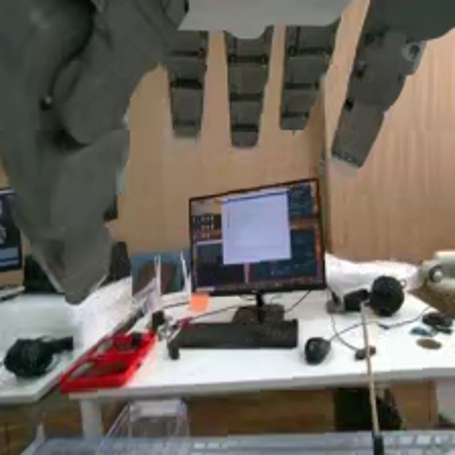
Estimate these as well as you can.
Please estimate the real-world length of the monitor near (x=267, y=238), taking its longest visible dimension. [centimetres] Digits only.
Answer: 52.5
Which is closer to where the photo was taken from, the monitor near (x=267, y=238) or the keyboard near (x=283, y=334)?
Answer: keyboard
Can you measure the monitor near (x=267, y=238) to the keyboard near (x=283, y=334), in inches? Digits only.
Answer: 11.6
